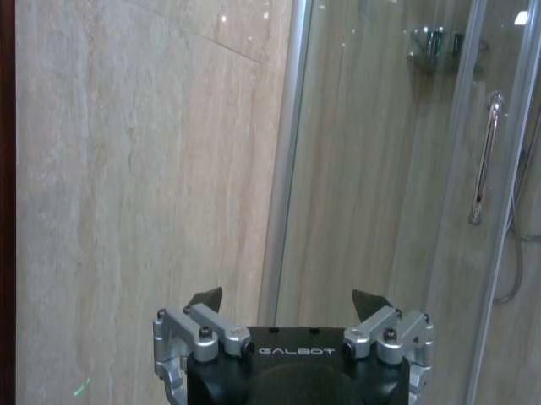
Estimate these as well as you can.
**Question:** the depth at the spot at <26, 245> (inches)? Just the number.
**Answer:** 16.4

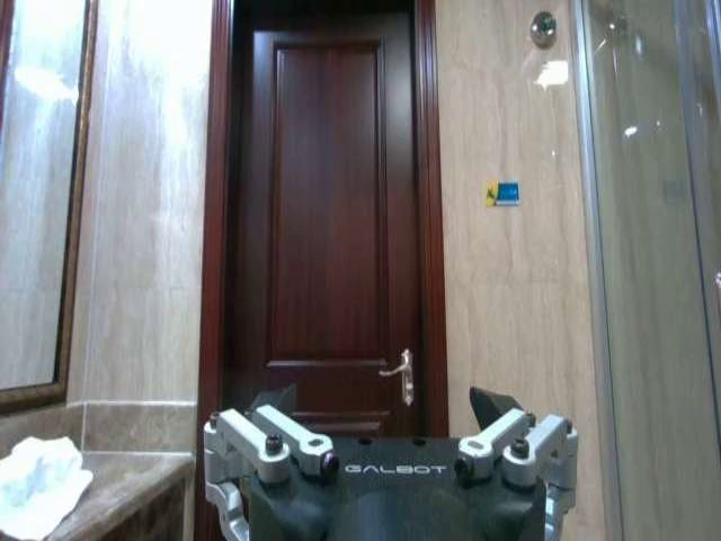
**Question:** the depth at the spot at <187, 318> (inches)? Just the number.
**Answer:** 47.4

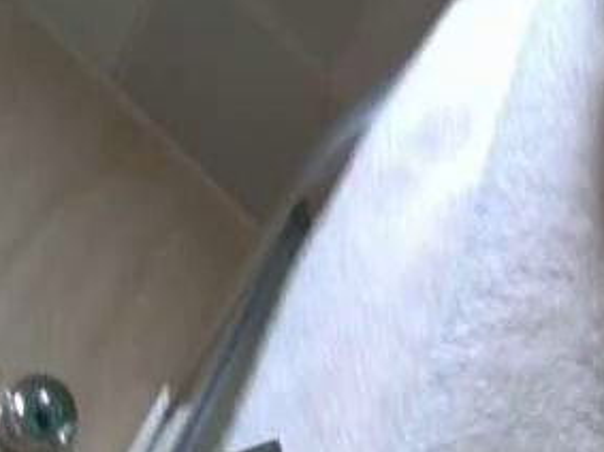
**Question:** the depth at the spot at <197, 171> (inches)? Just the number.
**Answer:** 50.3

